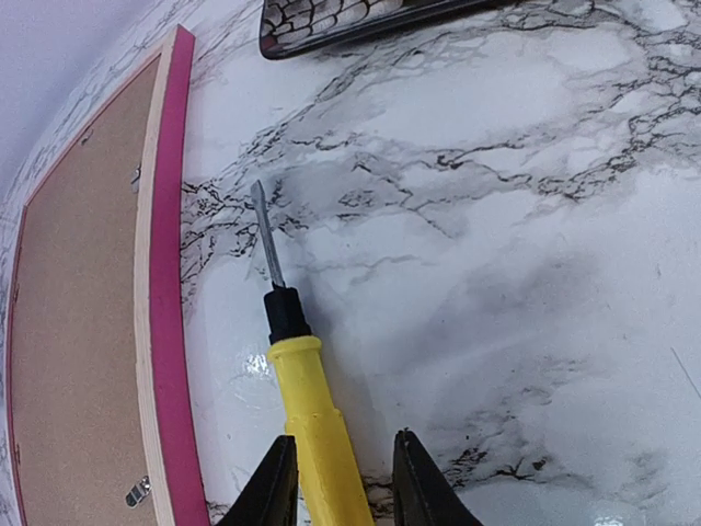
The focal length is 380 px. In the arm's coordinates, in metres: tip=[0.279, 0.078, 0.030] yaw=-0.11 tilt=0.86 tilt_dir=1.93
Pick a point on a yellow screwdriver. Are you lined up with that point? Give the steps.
Yellow screwdriver: pixel (312, 418)
Going straight down, the gripper lands at: (377, 438)
Offset right in the picture: about -0.015 m
Offset up in the picture: about 0.007 m
Picture right, in the arm's axes = (cos(yaw), sin(yaw)) = (cos(-0.11), sin(-0.11)) = (0.994, -0.110)
Picture up, in the arm's axes = (-sin(yaw), cos(yaw)) = (0.110, 0.994)
Move = offset right * picture right + offset up * picture up = -0.015 * (0.994, -0.110) + 0.007 * (0.110, 0.994) = (-0.014, 0.009) m
New position = tip + move = (0.279, 0.078) + (-0.014, 0.009) = (0.265, 0.087) m
Distance to move = sqrt((-0.014)^2 + 0.009^2) = 0.017 m
Lined up (within 0.02 m)? 0.017 < 0.02, so yes
